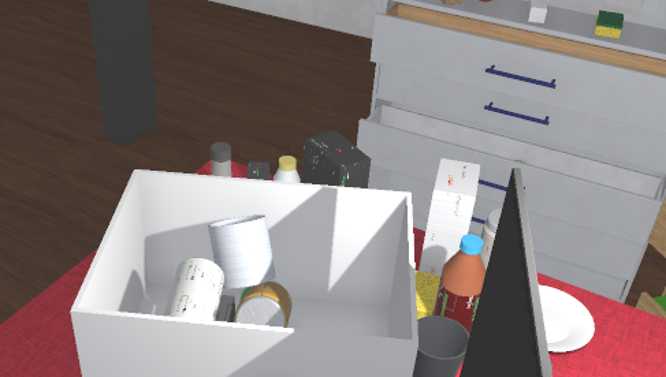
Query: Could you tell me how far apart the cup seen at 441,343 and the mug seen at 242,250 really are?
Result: My estimate is 321mm.
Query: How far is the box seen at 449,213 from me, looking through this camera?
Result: 1239mm, roughly.
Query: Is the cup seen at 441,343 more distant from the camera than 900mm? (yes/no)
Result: Yes
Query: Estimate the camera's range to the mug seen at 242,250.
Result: About 1055mm.
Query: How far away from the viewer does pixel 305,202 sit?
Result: I'd say 1149mm.
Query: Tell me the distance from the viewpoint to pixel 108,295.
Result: Maybe 1025mm.
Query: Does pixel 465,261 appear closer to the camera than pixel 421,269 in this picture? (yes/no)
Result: Yes
